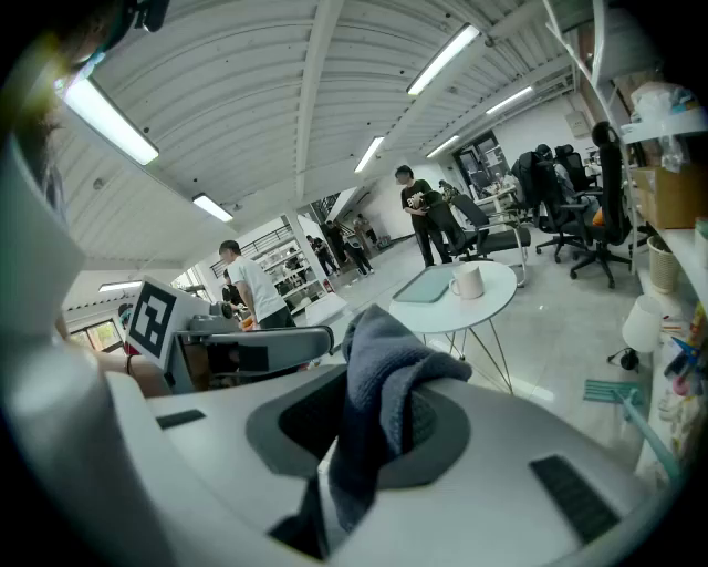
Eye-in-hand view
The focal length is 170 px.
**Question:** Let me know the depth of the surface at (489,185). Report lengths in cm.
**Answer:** Around 253.1 centimetres.

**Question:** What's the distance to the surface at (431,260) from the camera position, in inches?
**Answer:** I'd estimate 95.3 inches.

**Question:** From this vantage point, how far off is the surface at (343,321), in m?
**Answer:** It's 1.776 metres away.

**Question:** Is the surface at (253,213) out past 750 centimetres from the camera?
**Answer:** No

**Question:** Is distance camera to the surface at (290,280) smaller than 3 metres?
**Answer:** No

